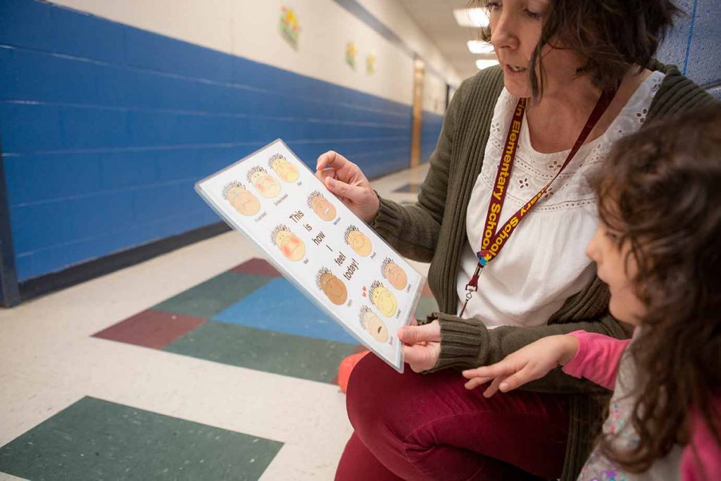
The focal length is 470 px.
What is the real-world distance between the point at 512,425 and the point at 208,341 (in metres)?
1.18

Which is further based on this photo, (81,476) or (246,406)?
(246,406)

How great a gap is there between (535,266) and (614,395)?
246 mm

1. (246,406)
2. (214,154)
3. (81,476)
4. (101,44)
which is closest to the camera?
(81,476)

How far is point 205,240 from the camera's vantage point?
9.98 feet

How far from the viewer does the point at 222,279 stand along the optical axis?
7.54 ft

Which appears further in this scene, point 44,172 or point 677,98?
point 44,172

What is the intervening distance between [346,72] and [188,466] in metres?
4.72

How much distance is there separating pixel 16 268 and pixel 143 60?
1161mm

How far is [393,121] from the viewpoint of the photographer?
7.25 m

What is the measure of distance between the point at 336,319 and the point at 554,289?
1.27 feet

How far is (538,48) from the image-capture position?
72cm

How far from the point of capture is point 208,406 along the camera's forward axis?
4.21 ft

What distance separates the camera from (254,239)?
1.99 ft

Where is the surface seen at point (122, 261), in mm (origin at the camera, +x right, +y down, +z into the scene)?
(-1182, 105, 2350)

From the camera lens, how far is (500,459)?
2.57 feet

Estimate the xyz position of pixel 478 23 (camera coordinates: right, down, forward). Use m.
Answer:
(0.27, -0.50, 1.10)

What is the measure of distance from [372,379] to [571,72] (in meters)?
0.61

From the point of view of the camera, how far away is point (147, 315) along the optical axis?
5.98 feet

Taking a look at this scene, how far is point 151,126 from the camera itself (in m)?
2.46

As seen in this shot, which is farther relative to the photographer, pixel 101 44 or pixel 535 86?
pixel 101 44

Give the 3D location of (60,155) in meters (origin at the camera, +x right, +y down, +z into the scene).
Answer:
(-1.25, -0.35, 1.97)

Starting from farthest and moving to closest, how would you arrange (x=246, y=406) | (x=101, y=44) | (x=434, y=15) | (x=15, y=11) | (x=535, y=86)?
(x=434, y=15) → (x=101, y=44) → (x=15, y=11) → (x=246, y=406) → (x=535, y=86)
